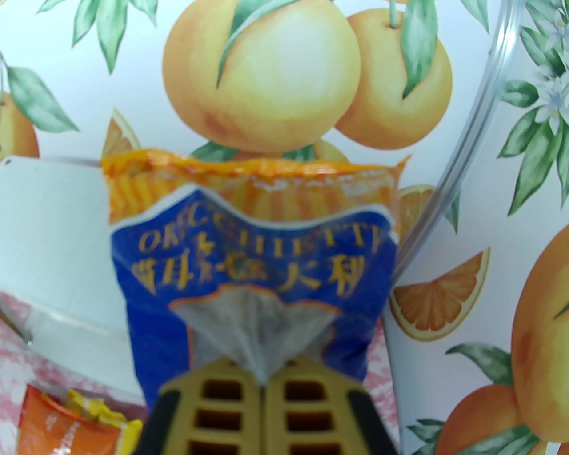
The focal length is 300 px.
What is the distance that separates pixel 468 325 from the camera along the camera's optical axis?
39.7 centimetres

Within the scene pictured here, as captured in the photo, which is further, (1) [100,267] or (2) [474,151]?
(2) [474,151]

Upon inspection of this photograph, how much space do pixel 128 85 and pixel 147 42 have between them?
8.4 cm

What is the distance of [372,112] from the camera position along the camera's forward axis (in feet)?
1.470

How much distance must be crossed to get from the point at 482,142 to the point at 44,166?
2.340 feet

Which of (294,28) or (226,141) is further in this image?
(226,141)

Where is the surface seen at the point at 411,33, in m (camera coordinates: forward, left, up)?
(0.349, -0.227, 0.284)

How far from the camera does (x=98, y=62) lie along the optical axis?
0.394m

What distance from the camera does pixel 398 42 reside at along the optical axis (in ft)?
1.194

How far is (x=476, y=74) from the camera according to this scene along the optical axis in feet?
1.215

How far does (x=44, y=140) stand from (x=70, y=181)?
1.094ft

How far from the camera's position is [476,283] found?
0.404 metres

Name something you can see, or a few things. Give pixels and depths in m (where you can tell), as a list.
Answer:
- top board (49,231): 0.237 m
- blue bag (253,253)

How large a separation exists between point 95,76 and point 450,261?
29.51 inches

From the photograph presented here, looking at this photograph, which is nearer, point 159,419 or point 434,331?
point 159,419

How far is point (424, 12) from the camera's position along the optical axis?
1.053 feet

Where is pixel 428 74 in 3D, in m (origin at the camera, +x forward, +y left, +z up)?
(0.390, -0.267, 0.231)

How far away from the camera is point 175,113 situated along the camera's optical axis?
0.464m
